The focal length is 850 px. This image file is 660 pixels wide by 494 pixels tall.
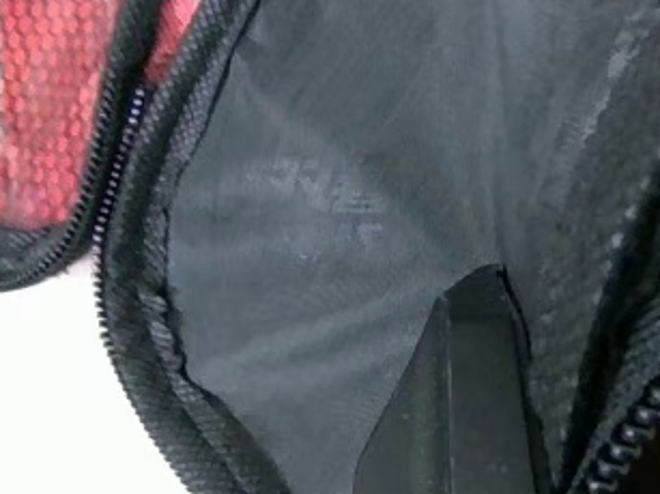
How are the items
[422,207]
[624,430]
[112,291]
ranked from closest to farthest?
[624,430]
[422,207]
[112,291]

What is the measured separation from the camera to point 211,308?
14.4 cm

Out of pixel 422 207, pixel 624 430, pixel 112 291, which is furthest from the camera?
pixel 112 291

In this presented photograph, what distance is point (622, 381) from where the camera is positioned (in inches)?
2.44

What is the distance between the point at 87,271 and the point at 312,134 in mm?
56

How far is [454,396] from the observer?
0.07 m

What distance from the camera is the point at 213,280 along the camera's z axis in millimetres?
144

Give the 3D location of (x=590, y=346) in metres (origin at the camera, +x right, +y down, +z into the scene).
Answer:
(0.020, 0.008, 0.063)

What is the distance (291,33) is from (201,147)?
2.5cm

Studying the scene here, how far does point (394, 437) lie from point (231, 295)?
7.4cm

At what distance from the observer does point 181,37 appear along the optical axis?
154mm

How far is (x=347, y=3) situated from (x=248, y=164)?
0.102ft

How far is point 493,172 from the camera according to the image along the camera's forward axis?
9.9 centimetres

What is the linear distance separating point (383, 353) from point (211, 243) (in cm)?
4.3

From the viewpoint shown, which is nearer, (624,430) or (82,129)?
(624,430)

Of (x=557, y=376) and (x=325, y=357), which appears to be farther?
(x=325, y=357)

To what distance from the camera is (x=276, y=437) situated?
0.13 meters

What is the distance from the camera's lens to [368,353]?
0.12 m

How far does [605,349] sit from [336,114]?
0.254 ft

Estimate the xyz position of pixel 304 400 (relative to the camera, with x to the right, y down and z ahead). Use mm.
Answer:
(-3, 22, 126)

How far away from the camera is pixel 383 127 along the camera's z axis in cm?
12.5

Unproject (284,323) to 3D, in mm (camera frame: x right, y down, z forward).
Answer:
(-6, 11, 131)
